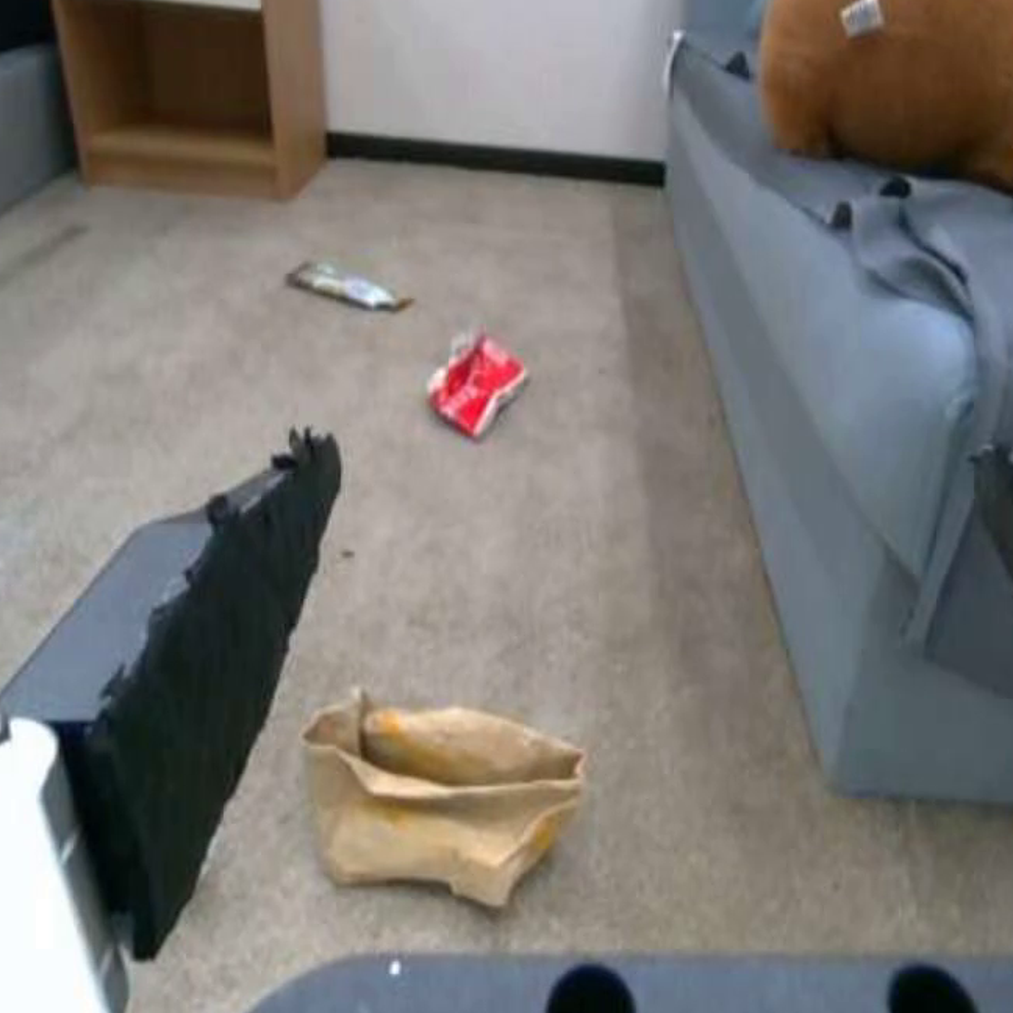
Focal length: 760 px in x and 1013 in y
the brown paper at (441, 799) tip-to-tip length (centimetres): 17.8
